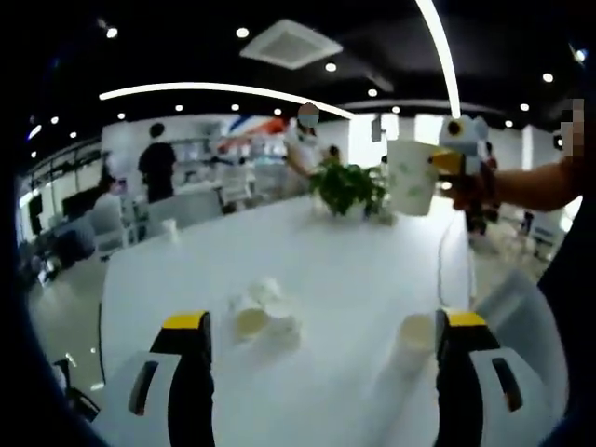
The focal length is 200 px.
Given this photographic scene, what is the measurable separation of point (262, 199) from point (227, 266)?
165.0cm

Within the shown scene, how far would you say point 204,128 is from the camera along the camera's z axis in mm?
3958

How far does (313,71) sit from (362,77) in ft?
3.426

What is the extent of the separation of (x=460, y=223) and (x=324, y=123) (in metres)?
6.541

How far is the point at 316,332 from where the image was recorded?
34.0cm

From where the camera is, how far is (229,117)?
4374 millimetres

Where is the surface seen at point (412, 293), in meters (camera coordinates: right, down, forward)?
(0.234, 0.162, 0.436)

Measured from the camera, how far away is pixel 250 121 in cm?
484.6

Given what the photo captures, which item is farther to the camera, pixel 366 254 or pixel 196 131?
pixel 196 131

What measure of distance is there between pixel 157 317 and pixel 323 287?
0.425m

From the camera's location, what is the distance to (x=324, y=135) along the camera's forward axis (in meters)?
6.495

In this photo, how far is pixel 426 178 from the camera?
0.178 meters

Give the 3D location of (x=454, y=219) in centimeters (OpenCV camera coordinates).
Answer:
(86.0, -5.7, 103.1)

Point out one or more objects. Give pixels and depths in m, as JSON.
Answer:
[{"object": "green potted plant", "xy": [346, 186], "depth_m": 0.811}, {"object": "long white table", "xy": [317, 270], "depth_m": 0.552}]

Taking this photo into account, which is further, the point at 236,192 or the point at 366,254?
the point at 236,192

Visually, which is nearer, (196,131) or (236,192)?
(236,192)

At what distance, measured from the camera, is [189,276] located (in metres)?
0.491

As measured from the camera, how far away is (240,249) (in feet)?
2.212
